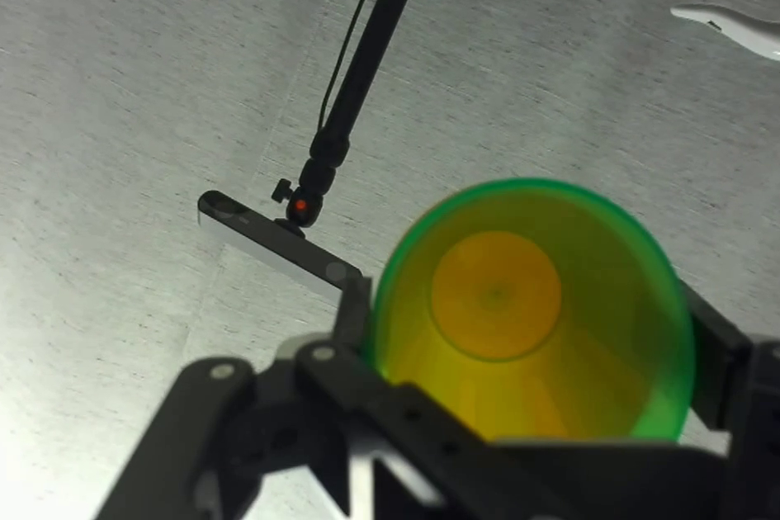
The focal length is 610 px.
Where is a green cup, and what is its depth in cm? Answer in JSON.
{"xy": [521, 396], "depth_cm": 16.9}
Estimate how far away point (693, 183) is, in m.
0.931
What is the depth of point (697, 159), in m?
0.924
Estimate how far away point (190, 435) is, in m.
0.095
